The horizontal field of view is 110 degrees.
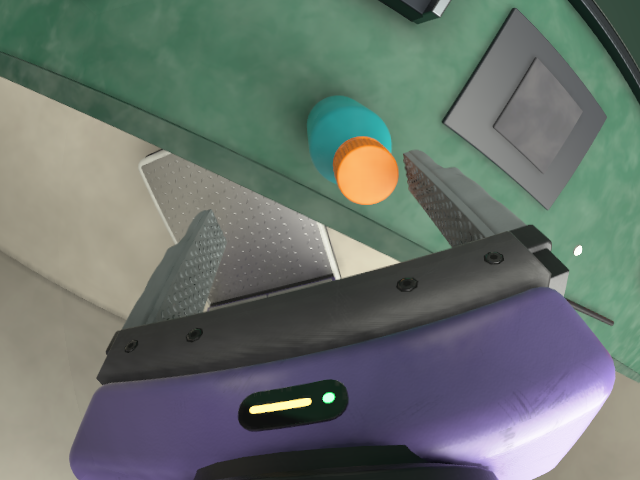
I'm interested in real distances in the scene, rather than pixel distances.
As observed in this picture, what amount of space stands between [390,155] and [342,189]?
0.031m

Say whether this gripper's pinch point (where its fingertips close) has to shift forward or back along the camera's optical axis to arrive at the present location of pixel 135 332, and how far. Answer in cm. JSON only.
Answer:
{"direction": "back", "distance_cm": 10.4}

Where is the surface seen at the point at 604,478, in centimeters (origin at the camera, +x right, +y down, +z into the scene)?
(190.6, 159.8, 122.0)

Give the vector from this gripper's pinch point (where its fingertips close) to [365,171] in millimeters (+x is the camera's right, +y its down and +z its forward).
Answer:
(29, -13, -13)

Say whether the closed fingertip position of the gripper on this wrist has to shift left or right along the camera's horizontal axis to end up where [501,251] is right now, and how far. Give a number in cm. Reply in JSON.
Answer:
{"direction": "right", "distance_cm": 4.6}

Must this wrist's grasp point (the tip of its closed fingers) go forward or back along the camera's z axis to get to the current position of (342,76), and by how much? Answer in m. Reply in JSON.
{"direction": "forward", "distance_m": 0.106}

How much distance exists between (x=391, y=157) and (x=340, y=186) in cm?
3.1

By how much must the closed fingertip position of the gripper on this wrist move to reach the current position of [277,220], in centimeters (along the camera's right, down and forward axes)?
(-13.0, -3.9, 87.2)

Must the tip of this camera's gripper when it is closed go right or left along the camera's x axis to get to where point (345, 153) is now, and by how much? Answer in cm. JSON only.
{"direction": "right", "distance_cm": 1.9}

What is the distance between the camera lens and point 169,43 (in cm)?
26.0

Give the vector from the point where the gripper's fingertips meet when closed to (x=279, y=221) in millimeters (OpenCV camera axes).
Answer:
(-124, -36, 875)

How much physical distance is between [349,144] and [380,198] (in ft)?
0.113

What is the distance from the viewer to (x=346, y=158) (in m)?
0.168

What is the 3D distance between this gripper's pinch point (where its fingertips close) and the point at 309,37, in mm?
186

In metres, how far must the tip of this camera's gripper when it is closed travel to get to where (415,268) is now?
0.119

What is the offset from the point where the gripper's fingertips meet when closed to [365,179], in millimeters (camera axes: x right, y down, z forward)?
(30, -9, -11)

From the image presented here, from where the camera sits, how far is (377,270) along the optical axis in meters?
0.076

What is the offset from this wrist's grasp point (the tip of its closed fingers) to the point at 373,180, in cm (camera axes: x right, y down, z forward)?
(3.4, -0.9, -1.0)

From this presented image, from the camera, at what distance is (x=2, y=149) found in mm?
994

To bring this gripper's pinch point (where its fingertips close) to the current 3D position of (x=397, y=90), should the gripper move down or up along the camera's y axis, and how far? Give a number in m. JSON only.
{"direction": "up", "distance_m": 0.124}
